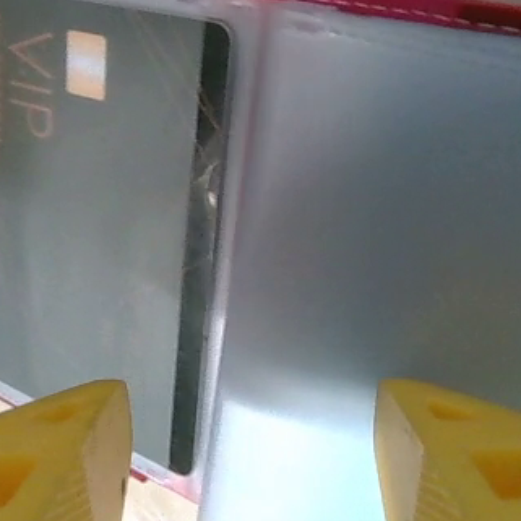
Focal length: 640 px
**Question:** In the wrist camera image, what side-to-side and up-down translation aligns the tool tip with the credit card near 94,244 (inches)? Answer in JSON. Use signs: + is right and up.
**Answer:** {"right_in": -1.2, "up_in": 0.3}

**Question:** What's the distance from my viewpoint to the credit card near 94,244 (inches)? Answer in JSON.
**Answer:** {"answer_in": 4.8}

